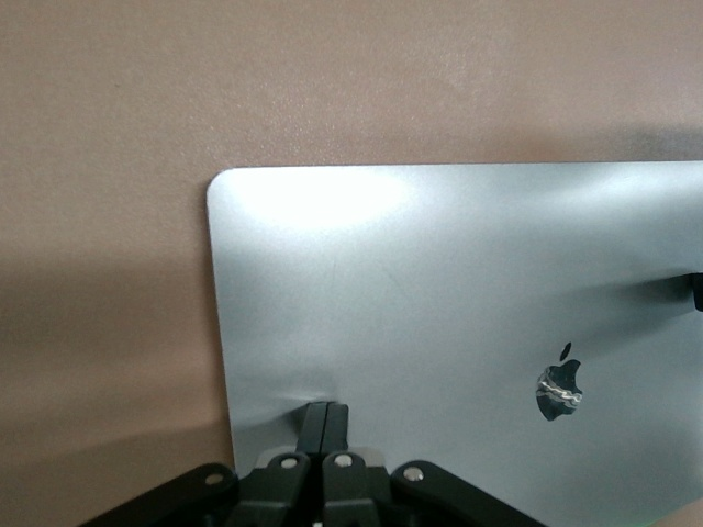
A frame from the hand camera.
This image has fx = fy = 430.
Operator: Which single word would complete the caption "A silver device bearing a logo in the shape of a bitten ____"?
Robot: Apple
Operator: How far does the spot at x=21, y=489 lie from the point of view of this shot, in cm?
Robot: 13
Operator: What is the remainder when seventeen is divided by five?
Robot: Two
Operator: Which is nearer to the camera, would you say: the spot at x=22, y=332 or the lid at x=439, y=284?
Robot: spot at x=22, y=332
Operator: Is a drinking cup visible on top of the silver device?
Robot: No, there is no drinking cup visible on the device.
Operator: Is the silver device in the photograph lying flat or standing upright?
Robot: Lying flat
